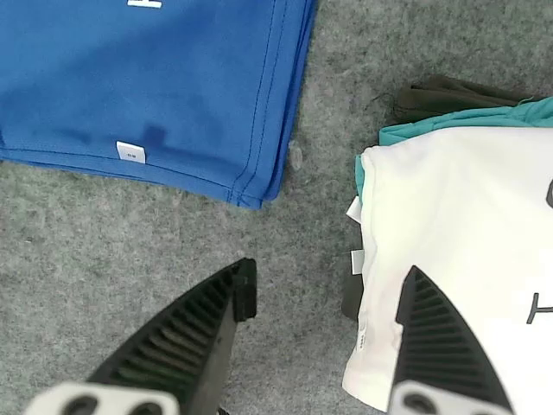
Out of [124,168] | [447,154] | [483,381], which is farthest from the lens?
[124,168]

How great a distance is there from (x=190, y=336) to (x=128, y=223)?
6.64 inches

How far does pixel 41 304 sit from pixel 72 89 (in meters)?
0.139

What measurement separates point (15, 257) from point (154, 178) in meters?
0.106

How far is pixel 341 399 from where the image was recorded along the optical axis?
28.6cm

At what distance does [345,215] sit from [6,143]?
20.6 cm

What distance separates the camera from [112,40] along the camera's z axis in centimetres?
21.6

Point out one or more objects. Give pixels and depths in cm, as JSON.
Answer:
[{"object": "white shirt", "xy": [467, 251], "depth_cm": 19.7}]

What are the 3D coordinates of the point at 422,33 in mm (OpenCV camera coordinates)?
(78, -100, 225)

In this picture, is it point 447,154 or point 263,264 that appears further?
point 263,264

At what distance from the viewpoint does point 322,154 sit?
23.9 centimetres

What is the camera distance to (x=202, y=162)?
228mm

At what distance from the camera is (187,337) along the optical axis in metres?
0.093

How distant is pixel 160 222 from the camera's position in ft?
0.800

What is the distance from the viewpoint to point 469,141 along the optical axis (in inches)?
7.42

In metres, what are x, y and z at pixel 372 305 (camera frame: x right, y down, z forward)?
(0.047, 0.053, 0.211)

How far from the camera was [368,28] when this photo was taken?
0.730ft
